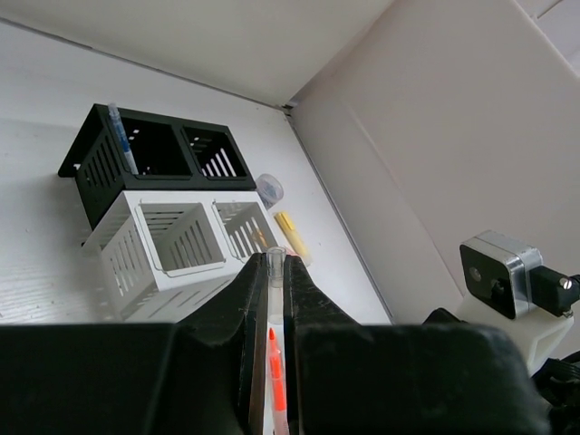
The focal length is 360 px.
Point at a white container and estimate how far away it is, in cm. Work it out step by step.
Position in the image: (172, 248)
Opposite edges: (107, 282), (255, 193)
Size in pixels = √((255 - 107)² + (282 - 193)²) = 173 px
Real size ≈ 20.6 cm
Distance from the camera = focal length · real size / size in pixels = 360 · 20.6 / 173 = 42.9 cm
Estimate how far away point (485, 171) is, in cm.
75.0
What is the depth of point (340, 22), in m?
0.791
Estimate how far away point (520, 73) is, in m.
0.693
